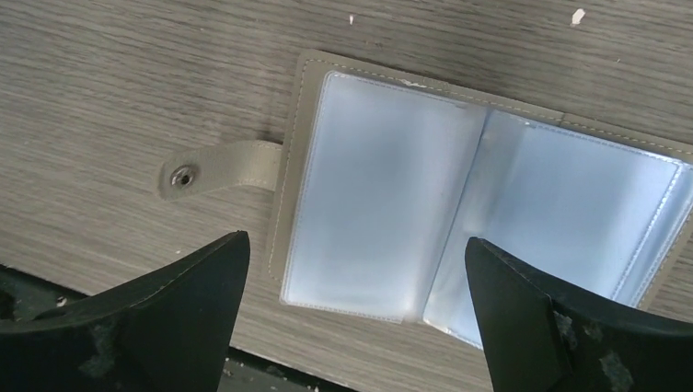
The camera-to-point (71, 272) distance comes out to 229mm.
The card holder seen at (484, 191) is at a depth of 150mm.
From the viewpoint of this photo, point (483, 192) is 151mm away.
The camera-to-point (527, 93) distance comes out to 146mm.
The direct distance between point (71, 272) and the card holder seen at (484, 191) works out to 228mm.
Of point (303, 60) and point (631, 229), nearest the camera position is point (631, 229).
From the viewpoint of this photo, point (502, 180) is 147mm away.
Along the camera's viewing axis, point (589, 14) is 134mm out.
